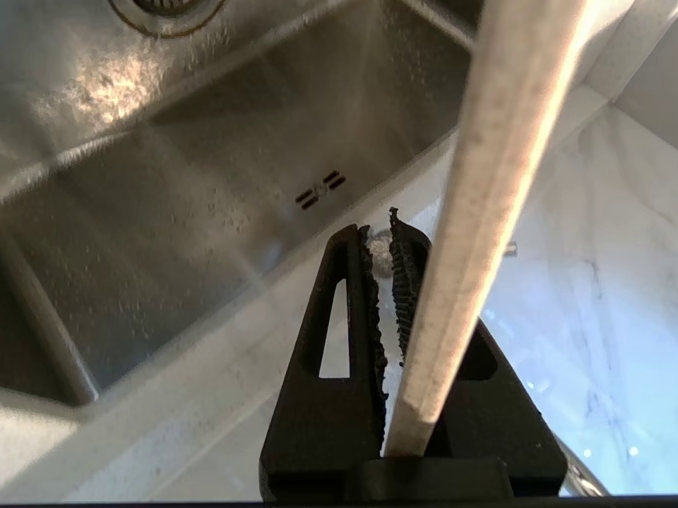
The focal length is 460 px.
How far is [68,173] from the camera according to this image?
1.317ft

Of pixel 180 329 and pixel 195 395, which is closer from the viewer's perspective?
pixel 180 329

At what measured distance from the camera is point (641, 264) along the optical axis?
0.504 metres

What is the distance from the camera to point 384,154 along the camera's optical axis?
430 mm

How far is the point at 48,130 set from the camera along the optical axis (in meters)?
0.376

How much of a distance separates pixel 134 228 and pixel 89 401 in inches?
5.64

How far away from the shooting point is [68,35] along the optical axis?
34.1 cm

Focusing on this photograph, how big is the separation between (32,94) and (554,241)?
0.521 m

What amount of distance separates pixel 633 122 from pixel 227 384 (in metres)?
0.597

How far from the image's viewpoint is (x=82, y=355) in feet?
1.117

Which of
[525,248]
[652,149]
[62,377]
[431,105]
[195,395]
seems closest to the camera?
[62,377]

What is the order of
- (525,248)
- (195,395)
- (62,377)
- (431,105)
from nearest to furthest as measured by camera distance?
(62,377) < (195,395) < (431,105) < (525,248)

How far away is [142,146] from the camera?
41.8 cm

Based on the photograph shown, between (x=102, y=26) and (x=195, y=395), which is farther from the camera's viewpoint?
(x=195, y=395)

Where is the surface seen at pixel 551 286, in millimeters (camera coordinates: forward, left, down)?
(489, -227, 34)

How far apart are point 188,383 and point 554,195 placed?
17.73 inches

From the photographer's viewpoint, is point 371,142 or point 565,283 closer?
point 371,142

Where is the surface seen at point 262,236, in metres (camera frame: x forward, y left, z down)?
(0.392, 0.067, -0.015)

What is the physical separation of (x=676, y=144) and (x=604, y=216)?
15.6 cm

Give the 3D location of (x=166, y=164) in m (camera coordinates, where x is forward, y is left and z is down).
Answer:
(0.413, 0.158, -0.082)

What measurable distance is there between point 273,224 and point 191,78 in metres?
0.172

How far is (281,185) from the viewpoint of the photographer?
0.412 meters

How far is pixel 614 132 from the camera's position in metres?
0.586
